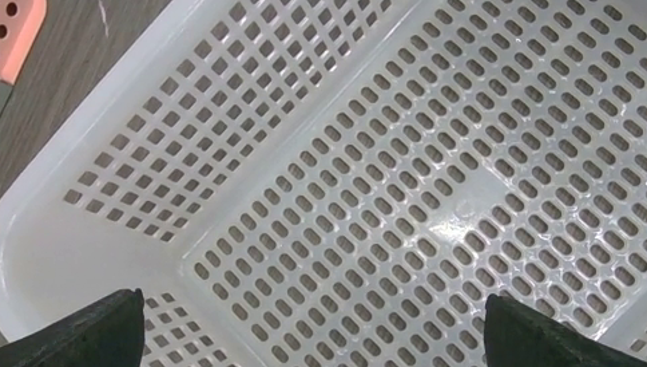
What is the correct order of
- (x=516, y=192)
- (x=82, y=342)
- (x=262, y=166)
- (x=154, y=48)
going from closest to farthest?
(x=82, y=342) < (x=154, y=48) < (x=516, y=192) < (x=262, y=166)

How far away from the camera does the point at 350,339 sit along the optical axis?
30.0cm

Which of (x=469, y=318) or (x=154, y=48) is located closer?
(x=154, y=48)

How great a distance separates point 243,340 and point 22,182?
0.140 metres

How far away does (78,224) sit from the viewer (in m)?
0.251

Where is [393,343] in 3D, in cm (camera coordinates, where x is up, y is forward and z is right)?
(-8.4, 29.6, 3.7)

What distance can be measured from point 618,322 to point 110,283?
0.249 metres

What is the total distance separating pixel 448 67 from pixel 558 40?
0.057 m

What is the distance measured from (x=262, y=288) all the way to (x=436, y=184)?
0.361 ft

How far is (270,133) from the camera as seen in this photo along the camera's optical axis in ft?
1.030

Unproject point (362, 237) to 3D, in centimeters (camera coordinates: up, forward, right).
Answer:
(-3.0, 31.1, 2.1)

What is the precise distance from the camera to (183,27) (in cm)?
23.2

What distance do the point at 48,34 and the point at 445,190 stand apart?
0.851ft

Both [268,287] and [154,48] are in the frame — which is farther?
[268,287]

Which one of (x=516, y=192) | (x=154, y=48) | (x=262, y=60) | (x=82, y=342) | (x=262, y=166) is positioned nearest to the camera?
(x=82, y=342)

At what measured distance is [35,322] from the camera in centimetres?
22.5

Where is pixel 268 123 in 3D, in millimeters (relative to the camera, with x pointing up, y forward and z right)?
(30, 306, -29)

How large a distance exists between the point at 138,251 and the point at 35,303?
0.222ft

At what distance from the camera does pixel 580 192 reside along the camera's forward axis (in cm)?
29.7

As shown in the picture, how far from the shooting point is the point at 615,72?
0.989 ft

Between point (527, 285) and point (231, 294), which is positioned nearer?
point (527, 285)

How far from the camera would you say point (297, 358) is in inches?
11.93

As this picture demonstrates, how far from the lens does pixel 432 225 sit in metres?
0.303
